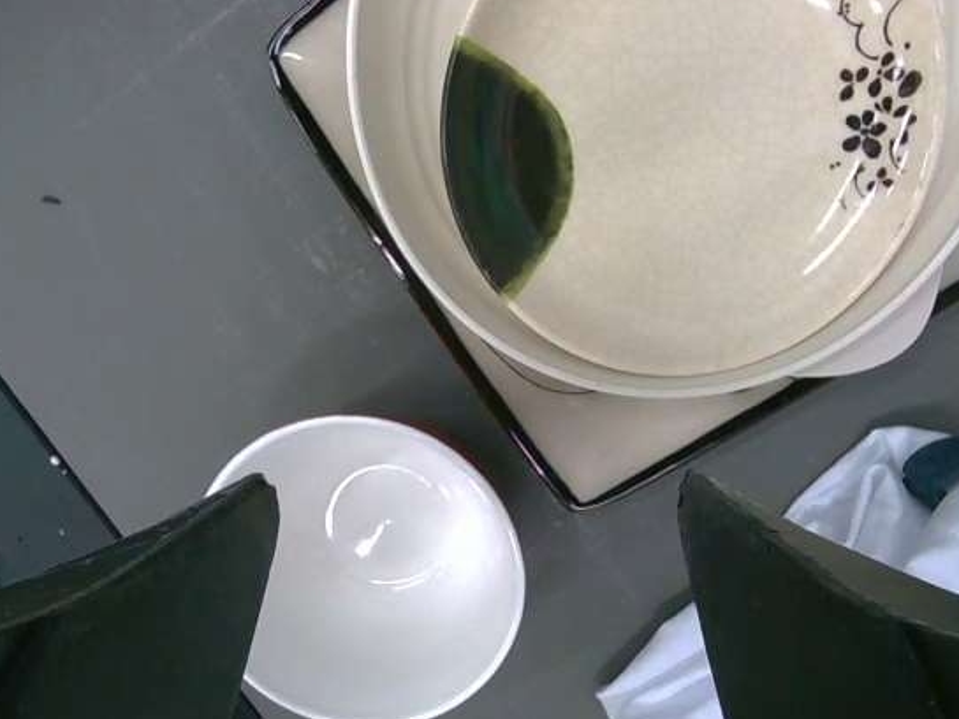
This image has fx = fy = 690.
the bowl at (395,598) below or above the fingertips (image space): Below.
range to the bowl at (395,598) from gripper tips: 0.159 m.
